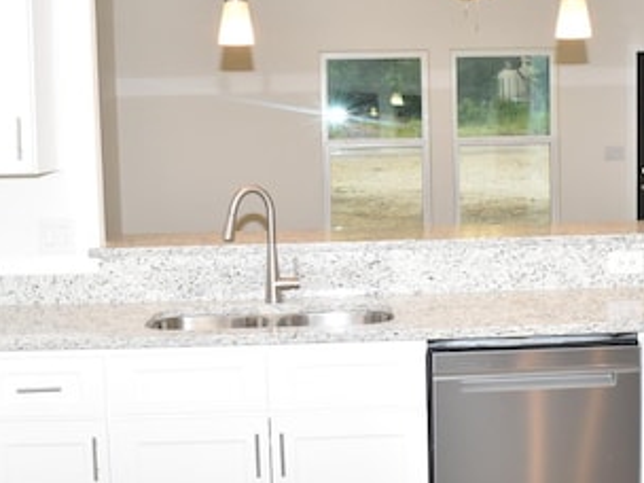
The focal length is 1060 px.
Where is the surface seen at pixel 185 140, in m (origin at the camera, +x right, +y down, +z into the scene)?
(-0.99, -0.73, 7.72)

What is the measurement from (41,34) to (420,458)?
5.60ft

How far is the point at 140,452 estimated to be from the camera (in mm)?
2922

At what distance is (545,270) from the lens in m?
3.44

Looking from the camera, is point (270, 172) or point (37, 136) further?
point (270, 172)

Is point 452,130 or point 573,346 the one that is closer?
point 573,346

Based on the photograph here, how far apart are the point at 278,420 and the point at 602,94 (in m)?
5.58

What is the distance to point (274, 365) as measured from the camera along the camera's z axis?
2.89 m

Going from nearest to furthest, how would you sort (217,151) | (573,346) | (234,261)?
(573,346) < (234,261) < (217,151)

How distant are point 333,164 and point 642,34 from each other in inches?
98.0

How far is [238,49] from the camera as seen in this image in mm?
7542

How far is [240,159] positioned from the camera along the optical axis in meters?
7.72

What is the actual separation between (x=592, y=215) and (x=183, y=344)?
5568 millimetres

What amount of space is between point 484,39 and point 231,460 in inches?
211

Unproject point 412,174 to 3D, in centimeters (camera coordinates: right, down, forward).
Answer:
(67, -49, 779)

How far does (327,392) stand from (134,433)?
539 mm

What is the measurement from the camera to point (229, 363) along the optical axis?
9.48ft

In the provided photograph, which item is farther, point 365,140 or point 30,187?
point 365,140

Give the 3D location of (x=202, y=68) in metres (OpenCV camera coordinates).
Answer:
(-0.86, -1.25, 7.66)

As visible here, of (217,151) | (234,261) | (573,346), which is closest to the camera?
(573,346)

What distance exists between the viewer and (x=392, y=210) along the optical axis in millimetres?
7826

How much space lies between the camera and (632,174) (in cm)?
785

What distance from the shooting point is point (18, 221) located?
3.48 m
